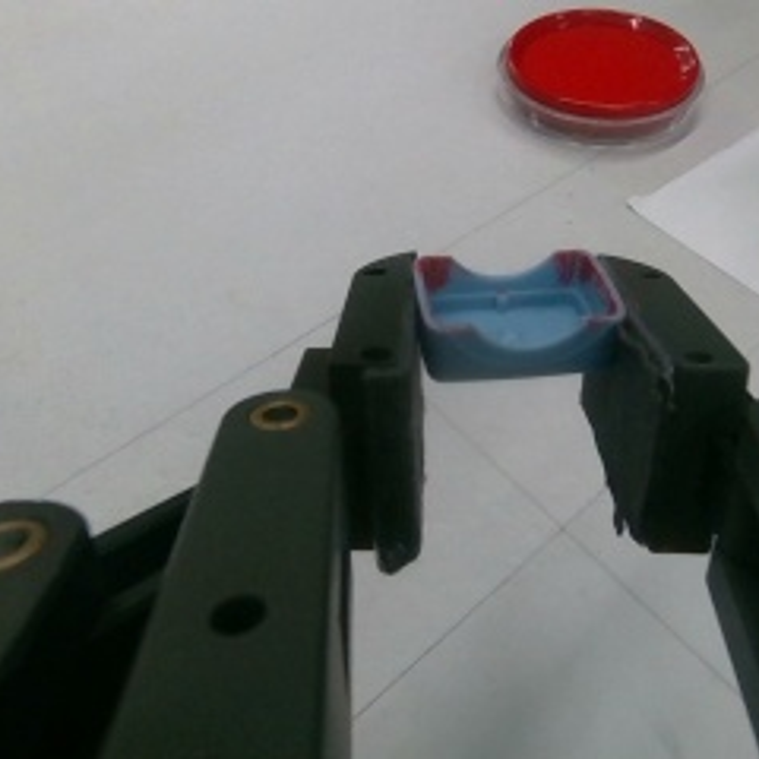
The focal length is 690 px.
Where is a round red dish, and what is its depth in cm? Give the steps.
Location: (599, 64)
Edge pixels: (504, 64), (700, 64)
Apparent size = 700 - 504 = 196 px
Real size ~ 7.7 cm
Depth = focal length * real size / apparent size = 690 * 7.7 / 196 = 27.1 cm
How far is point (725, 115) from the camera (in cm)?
27.0
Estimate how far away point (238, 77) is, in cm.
28.6
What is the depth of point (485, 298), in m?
0.081
